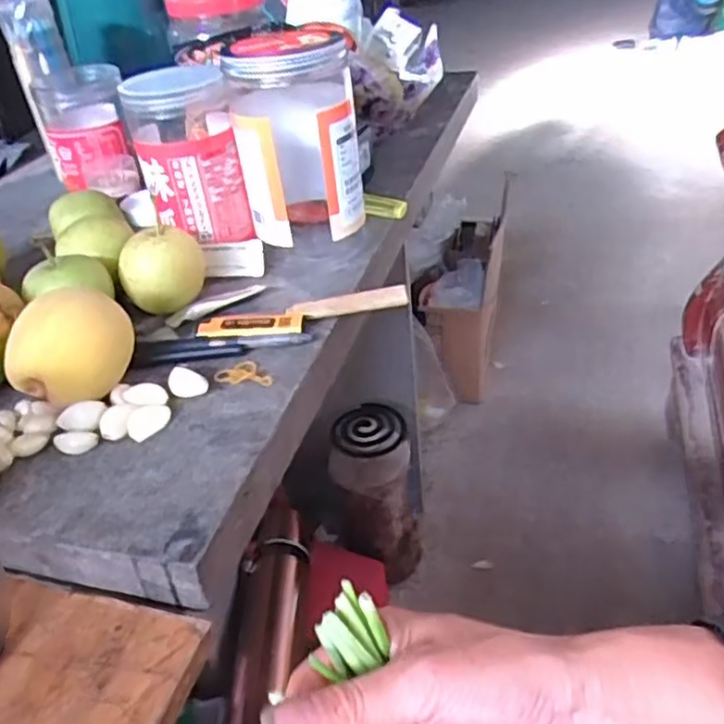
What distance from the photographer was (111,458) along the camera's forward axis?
42.5cm

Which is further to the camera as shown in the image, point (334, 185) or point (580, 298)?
point (580, 298)

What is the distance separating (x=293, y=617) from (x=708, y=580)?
1.626 feet

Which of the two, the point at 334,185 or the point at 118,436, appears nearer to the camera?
the point at 118,436

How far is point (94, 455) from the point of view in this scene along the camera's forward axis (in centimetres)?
42.7

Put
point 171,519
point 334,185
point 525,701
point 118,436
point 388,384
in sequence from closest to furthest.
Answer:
1. point 525,701
2. point 171,519
3. point 118,436
4. point 334,185
5. point 388,384

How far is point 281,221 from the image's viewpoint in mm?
566

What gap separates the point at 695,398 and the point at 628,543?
0.821 feet

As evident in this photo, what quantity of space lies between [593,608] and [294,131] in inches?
30.56

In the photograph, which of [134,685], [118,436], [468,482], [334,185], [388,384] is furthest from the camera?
[468,482]

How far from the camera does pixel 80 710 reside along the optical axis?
322 mm

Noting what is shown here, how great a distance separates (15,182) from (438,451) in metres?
0.792

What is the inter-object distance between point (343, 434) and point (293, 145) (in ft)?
1.251

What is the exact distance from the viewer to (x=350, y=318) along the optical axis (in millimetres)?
528

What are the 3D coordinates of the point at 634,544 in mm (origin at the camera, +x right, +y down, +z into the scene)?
(416, 279, 1068)

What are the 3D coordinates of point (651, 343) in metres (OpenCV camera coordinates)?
(0.649, -0.043, 1.570)

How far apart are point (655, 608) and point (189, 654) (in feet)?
2.768

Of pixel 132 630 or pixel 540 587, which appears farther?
pixel 540 587

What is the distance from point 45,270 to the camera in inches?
20.03

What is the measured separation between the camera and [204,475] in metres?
0.408

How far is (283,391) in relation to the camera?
46.0 centimetres

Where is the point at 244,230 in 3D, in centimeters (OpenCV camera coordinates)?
(-10.1, -11.3, 60.2)

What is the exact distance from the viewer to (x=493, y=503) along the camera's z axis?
3.825 feet
